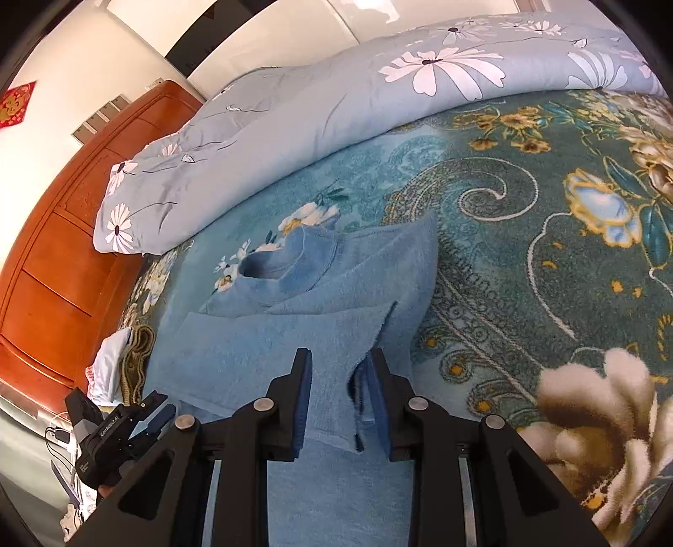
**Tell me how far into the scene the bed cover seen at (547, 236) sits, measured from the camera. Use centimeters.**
13.5 centimeters

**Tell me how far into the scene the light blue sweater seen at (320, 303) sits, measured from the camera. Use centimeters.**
20.9 centimeters

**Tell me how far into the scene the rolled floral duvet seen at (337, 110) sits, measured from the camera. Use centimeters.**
31.2 centimeters

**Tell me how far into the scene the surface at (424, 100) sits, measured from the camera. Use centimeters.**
25.5 centimeters

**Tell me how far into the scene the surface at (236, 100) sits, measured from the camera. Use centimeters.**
78.0 centimeters

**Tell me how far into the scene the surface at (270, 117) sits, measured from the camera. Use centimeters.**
53.8 centimeters

